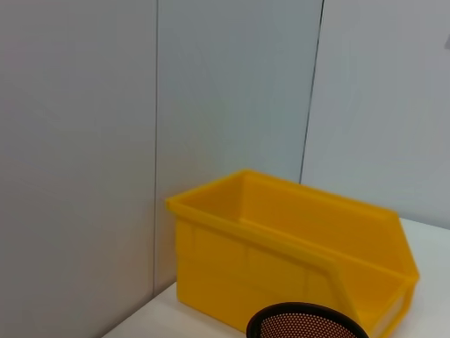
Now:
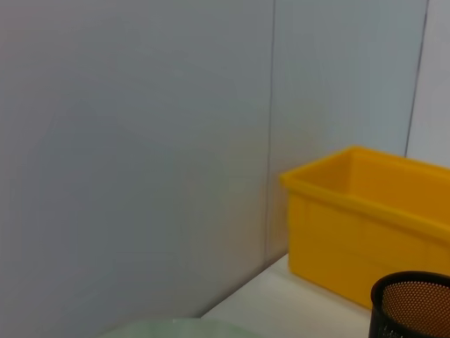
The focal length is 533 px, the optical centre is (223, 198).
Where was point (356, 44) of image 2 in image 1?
[247, 66]
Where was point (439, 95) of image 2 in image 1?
[330, 118]
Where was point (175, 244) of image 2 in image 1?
[42, 278]
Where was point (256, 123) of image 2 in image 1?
[138, 145]
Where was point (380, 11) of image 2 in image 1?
[271, 35]
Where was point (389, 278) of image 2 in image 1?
[267, 311]
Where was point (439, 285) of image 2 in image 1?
[316, 317]
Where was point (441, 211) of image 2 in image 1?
[327, 235]
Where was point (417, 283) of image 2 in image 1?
[294, 315]
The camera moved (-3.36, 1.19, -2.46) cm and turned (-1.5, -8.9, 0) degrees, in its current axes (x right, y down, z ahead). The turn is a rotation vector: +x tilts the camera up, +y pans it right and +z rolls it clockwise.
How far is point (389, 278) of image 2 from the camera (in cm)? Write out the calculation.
In image 1: (267, 311)
Lens distortion: small
Corrected for the turn = (267, 311) rotated by (1.5, 8.9, 0) degrees = (352, 299)
Parallax in x = 352 - 389 = -37 px
Pixels from centre = 352 - 223 = 129 px
Depth = (focal length * move right - pixels from centre * move ahead) / parallax = (533 * (-3.36) - 129 * (-2.46)) / (-37) = (-1790.88 - (-317.34)) / (-37) = -1473.54 / (-37) = 39.8 cm
